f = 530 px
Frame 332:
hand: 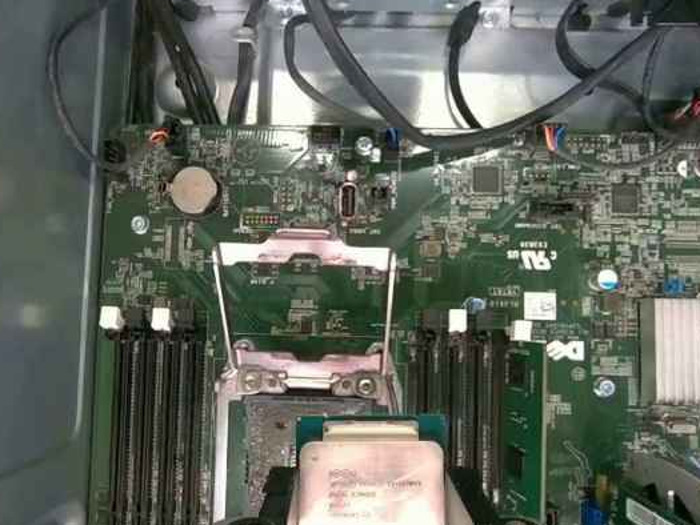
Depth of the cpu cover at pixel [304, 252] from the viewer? 22.1 centimeters
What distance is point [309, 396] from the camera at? 21.1 centimeters
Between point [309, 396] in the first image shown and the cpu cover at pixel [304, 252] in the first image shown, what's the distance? 5.9 centimeters
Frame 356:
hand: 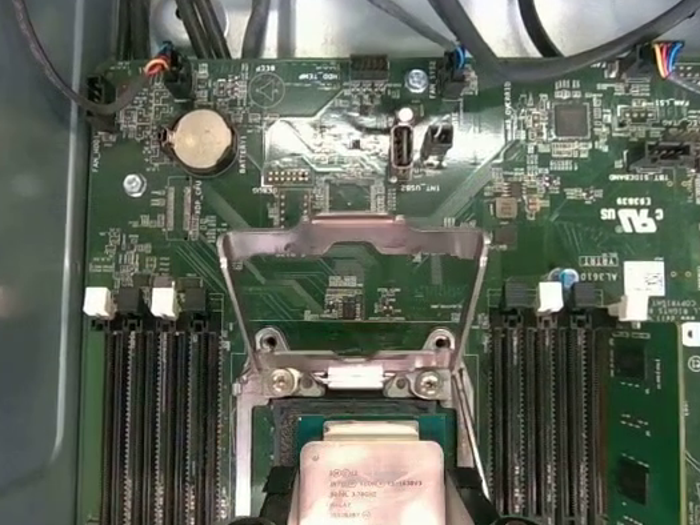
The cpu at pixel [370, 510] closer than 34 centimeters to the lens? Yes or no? Yes
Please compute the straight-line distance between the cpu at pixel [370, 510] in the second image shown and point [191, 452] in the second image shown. 6.0 centimeters
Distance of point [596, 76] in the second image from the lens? 18.1 centimeters
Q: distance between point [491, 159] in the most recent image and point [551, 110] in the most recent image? 2.7 centimeters
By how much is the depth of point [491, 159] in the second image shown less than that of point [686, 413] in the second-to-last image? 3.5 centimeters
